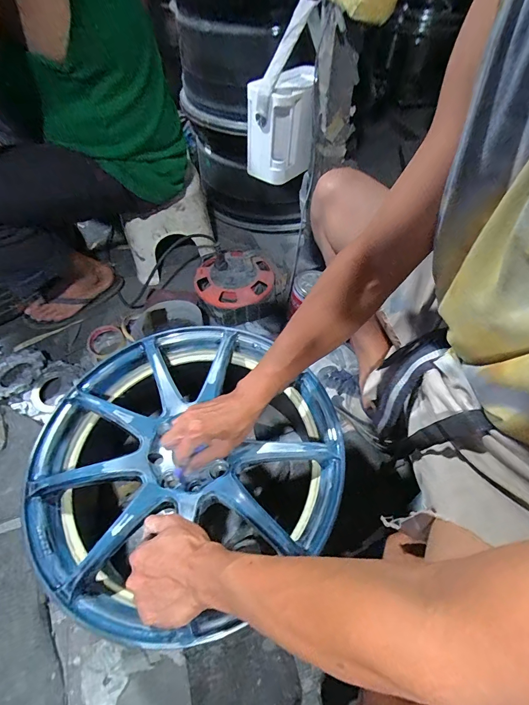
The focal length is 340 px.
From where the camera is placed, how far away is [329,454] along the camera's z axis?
0.465 metres

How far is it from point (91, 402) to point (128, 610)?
281 millimetres

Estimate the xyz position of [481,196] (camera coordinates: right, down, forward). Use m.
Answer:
(0.168, -0.120, 0.260)

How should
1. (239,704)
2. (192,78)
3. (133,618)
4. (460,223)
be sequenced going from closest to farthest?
1. (460,223)
2. (133,618)
3. (239,704)
4. (192,78)

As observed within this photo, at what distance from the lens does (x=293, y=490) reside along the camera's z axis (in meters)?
0.624

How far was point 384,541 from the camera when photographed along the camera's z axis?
505 millimetres

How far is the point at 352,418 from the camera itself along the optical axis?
0.676m

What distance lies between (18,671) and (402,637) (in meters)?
0.623

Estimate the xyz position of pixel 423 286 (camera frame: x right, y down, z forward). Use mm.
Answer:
(224, -92, 474)

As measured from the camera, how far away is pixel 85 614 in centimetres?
36.6

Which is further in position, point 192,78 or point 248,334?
point 192,78

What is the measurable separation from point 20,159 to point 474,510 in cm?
79.1

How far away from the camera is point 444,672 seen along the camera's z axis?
15.6 centimetres

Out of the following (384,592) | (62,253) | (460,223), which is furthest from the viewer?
(62,253)

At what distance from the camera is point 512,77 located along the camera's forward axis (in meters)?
0.201

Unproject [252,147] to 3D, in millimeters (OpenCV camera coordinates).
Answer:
(-24, -408, 670)

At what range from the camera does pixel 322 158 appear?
2.229 ft

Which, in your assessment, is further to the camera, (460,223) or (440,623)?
(460,223)

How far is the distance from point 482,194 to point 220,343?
0.426 m

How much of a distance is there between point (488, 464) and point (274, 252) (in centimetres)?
90.1

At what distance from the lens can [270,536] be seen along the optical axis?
0.408 metres

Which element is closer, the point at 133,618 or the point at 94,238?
the point at 133,618

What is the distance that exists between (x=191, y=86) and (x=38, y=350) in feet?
2.471
